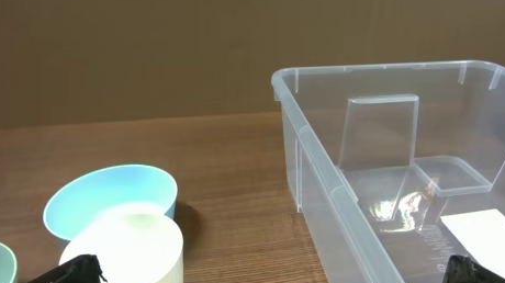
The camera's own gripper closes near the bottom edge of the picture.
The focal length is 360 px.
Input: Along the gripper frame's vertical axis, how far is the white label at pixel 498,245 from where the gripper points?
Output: 0.164 m down
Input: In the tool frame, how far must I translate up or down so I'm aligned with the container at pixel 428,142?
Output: 0.129 m down
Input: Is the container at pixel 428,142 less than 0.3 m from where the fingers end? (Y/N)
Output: N
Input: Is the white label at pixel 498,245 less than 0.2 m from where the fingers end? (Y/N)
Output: N
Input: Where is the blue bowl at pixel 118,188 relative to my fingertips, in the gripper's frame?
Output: 0.173 m left, then 0.141 m down, then 0.261 m forward
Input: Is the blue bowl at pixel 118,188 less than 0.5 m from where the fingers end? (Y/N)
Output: Y
